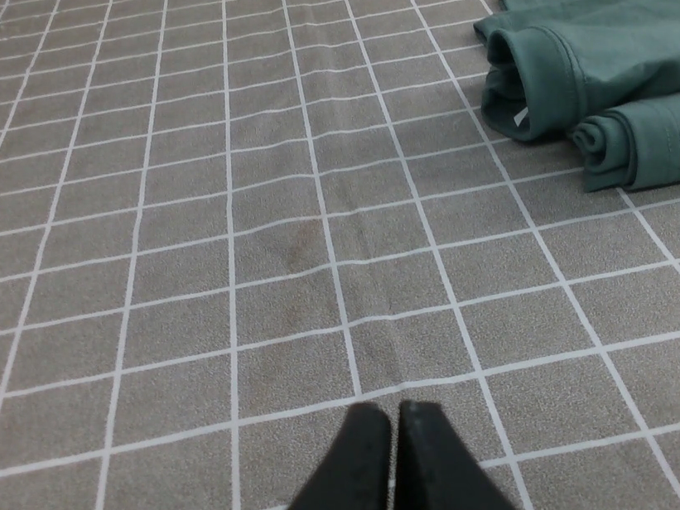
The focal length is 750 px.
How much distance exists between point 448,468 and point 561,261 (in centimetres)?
25.0

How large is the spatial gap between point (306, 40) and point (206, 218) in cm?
20.3

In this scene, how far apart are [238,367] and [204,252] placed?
82mm

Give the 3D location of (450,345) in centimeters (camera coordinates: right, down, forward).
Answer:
(4.5, 3.6, 29.8)

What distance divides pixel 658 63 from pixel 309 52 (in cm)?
24.5

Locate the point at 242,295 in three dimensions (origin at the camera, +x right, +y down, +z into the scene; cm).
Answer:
(-4.4, 1.9, 33.9)

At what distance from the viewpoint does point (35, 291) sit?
364mm

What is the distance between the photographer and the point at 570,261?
32.4 centimetres

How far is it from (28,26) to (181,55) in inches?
6.51

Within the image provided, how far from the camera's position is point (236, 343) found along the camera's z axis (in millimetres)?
317

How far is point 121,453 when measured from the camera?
28.2 cm

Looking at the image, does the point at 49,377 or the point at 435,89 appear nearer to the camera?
the point at 49,377

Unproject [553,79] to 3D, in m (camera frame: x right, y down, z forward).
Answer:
(0.103, -0.085, 0.359)

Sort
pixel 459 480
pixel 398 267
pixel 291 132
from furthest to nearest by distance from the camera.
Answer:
1. pixel 291 132
2. pixel 398 267
3. pixel 459 480

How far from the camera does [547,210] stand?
13.92 inches

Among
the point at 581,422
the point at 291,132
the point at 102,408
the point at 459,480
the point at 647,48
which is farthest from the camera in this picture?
the point at 291,132

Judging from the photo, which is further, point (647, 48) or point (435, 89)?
point (435, 89)

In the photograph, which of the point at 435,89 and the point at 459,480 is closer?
the point at 459,480

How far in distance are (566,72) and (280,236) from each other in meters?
0.16

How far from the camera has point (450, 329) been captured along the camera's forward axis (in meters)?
0.30

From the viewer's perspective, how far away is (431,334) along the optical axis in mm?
303

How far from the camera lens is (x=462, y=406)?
274mm

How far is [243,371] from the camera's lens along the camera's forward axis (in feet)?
1.00
